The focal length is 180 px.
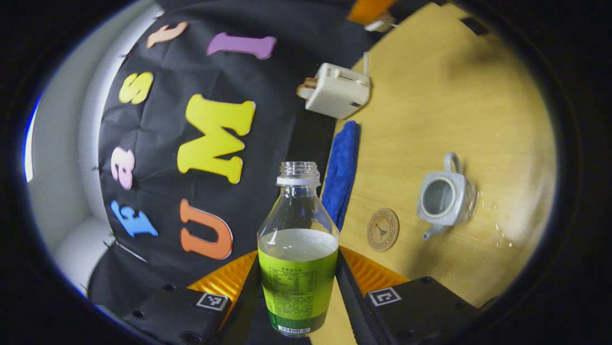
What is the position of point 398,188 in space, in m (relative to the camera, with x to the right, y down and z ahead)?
(0.162, 0.031, 0.279)

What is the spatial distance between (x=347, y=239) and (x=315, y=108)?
43.7 centimetres

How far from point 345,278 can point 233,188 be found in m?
0.576

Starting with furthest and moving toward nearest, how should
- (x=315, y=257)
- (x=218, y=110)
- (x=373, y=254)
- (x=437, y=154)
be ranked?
(x=218, y=110) > (x=373, y=254) > (x=437, y=154) > (x=315, y=257)

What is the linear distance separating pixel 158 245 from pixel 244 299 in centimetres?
88.7

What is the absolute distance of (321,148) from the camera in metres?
0.624

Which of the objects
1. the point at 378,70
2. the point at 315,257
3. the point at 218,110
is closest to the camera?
the point at 315,257

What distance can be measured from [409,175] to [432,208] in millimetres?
128

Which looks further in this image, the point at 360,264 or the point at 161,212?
the point at 161,212

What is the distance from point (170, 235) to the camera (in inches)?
22.75

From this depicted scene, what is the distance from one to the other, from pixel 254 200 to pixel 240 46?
0.699 meters

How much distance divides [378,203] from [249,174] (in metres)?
0.429

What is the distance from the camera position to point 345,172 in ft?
1.483

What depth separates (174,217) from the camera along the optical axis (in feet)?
1.907

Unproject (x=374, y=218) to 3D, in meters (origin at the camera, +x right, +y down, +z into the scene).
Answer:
(0.135, 0.100, 0.319)

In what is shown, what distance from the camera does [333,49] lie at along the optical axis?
19.80 inches

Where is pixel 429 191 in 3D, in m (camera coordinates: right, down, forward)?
(0.126, 0.021, 0.150)

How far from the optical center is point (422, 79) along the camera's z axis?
0.769 feet

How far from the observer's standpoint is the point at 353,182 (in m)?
0.452

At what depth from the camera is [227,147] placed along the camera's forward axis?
563 millimetres

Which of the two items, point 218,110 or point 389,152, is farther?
point 218,110

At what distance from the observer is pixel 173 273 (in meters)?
0.570
